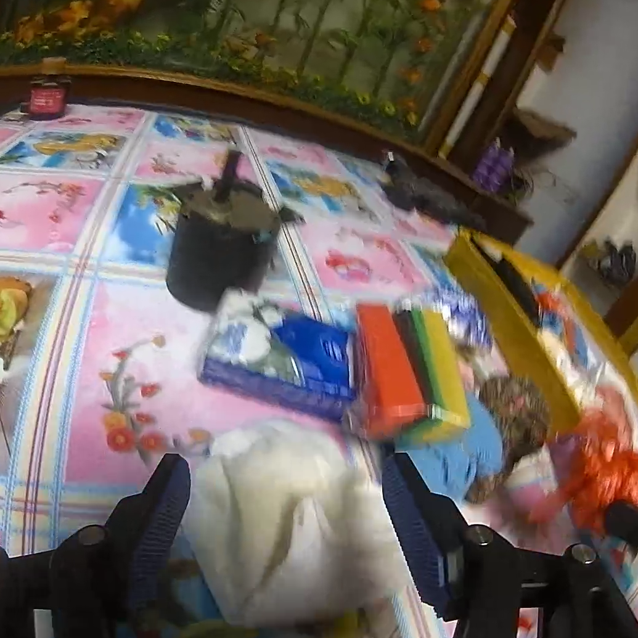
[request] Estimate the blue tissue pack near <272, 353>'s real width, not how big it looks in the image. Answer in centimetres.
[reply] Roughly 4.7 cm.
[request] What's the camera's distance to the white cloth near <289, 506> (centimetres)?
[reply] Roughly 12.6 cm.
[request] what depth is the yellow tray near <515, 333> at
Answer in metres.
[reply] 0.282 m or so.
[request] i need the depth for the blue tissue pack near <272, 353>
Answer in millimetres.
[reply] That's 163 mm.
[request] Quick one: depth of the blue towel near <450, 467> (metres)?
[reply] Roughly 0.147 m from the viewpoint.
